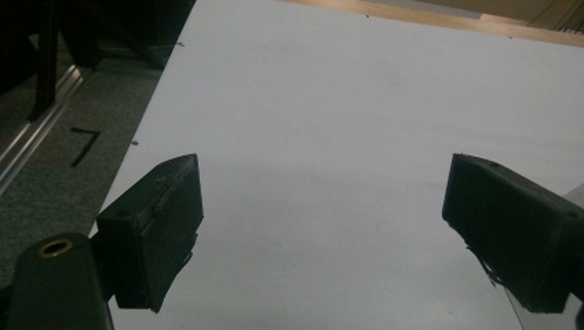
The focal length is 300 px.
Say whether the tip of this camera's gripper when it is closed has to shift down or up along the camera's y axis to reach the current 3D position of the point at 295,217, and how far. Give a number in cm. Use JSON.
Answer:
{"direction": "down", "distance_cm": 2.4}

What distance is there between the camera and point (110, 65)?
139.0 cm

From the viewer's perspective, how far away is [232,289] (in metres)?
0.14

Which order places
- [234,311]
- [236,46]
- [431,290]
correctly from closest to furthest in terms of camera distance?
[234,311] → [431,290] → [236,46]

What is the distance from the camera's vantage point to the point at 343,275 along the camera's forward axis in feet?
0.51

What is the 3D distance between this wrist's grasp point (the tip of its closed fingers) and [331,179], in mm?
84

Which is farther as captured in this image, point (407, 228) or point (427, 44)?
point (427, 44)

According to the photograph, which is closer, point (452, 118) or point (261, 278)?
point (261, 278)

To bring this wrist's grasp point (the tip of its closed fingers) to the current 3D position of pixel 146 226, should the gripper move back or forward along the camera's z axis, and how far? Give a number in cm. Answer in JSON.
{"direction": "back", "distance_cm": 4.7}

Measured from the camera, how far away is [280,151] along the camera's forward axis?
203 millimetres

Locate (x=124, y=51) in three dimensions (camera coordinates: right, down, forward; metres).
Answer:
(-0.773, -0.527, 1.381)

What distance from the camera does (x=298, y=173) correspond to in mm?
193

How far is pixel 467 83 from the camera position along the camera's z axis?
0.30m

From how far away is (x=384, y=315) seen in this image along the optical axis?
5.75 inches

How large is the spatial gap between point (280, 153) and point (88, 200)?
0.98 meters

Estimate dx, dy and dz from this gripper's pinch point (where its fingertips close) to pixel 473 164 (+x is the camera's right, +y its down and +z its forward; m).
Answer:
(0.044, -0.007, -0.023)

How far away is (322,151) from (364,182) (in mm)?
35

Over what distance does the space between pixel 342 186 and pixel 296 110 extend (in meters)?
0.07

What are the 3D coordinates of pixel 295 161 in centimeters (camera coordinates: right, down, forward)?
(0.3, -0.2, 19.9)

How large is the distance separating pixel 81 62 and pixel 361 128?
1494mm

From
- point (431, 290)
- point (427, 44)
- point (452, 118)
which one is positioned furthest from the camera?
point (427, 44)

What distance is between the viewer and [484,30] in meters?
0.45

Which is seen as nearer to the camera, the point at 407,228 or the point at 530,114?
the point at 407,228

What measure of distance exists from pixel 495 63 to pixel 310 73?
0.758ft

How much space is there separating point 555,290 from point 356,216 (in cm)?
11.2

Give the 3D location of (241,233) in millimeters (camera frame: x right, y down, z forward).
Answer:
(-26, 37, 159)

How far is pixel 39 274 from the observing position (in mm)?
54
